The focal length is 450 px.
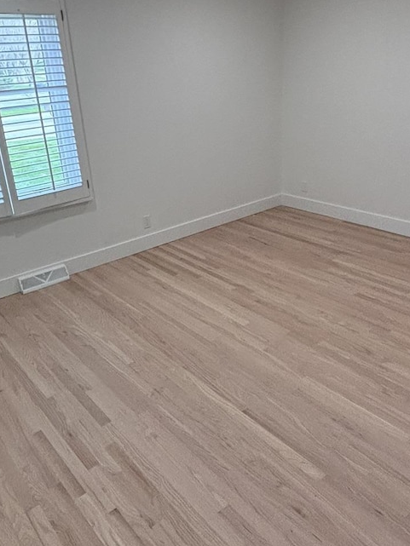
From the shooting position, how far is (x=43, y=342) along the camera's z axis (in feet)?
9.32

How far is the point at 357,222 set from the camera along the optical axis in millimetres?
4518

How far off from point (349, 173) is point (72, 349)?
3.17m

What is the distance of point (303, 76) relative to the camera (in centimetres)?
448

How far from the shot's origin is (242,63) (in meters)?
4.32

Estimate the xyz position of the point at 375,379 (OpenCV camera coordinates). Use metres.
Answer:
(0.90, 0.55, 2.38)

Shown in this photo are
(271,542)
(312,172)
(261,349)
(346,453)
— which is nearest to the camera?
(271,542)

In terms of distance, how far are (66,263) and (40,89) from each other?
1.36 metres

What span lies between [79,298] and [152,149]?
4.88 ft

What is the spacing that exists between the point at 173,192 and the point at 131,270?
91cm

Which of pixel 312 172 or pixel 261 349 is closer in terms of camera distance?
pixel 261 349

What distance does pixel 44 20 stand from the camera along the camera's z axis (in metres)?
3.05

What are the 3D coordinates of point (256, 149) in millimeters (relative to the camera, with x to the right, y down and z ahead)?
(571, -1362, 4769)

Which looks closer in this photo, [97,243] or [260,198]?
[97,243]

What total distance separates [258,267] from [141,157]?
55.5 inches

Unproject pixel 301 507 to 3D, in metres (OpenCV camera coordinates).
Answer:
(0.37, 0.88, 1.75)

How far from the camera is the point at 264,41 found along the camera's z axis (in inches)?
173

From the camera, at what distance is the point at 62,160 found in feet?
11.2

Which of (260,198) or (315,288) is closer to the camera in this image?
(315,288)

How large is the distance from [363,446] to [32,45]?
3185mm

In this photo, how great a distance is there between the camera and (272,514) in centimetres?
173

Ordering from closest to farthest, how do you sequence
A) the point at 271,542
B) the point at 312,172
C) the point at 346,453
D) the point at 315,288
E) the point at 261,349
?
the point at 271,542, the point at 346,453, the point at 261,349, the point at 315,288, the point at 312,172

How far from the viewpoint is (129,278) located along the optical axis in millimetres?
3643
